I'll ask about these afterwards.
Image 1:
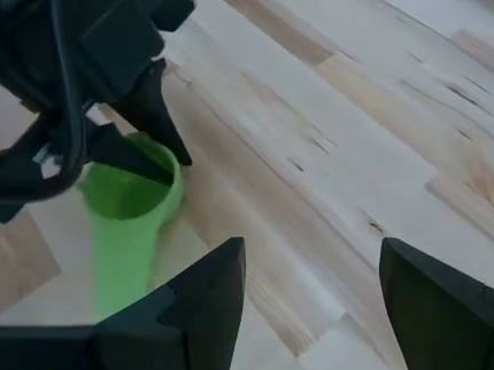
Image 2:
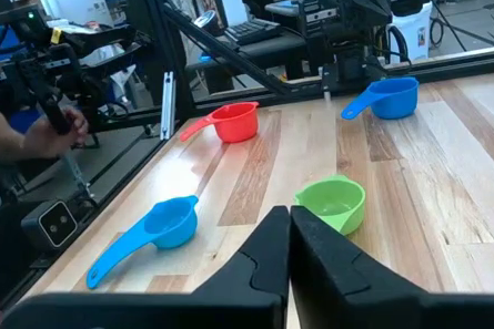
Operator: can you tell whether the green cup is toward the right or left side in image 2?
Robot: right
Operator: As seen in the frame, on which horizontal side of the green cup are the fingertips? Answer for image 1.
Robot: right
